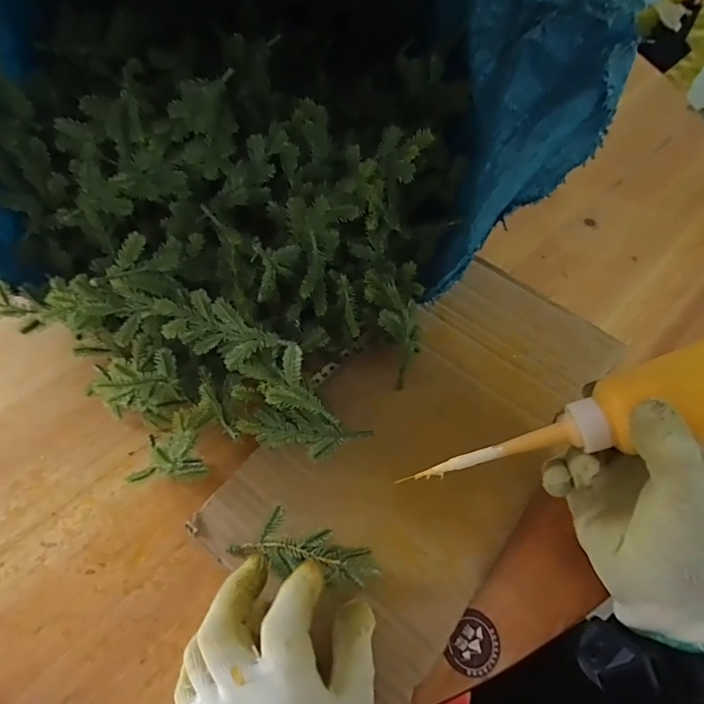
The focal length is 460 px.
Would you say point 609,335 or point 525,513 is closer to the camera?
point 525,513

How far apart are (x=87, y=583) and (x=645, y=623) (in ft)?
1.06

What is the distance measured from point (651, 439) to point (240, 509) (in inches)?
9.58

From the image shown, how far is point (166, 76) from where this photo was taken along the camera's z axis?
0.37 m

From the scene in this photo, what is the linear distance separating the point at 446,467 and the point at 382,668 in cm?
11.7

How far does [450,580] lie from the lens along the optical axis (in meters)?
0.29

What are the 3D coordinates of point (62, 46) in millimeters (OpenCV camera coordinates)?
(-218, -230, 349)

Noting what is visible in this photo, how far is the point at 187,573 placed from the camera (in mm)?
291

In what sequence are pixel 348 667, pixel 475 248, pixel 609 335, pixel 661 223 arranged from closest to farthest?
1. pixel 348 667
2. pixel 475 248
3. pixel 609 335
4. pixel 661 223

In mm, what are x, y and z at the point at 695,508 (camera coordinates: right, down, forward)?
(174, 79, 233)

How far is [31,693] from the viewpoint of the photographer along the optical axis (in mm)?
255

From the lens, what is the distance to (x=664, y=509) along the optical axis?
0.24m

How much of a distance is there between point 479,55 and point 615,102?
0.388 feet

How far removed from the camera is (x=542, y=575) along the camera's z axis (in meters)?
0.29

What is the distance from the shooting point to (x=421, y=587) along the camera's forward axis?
28.4 cm

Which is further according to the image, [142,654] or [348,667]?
[142,654]

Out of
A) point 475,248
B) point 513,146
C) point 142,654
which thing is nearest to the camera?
point 142,654

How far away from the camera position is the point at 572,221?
47.8cm

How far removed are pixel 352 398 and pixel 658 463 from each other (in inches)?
7.79

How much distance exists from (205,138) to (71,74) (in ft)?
0.40

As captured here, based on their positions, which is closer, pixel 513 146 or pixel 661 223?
pixel 513 146

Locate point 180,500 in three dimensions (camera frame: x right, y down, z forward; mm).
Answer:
(-117, 102, 315)

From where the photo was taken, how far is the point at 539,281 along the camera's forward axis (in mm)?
424
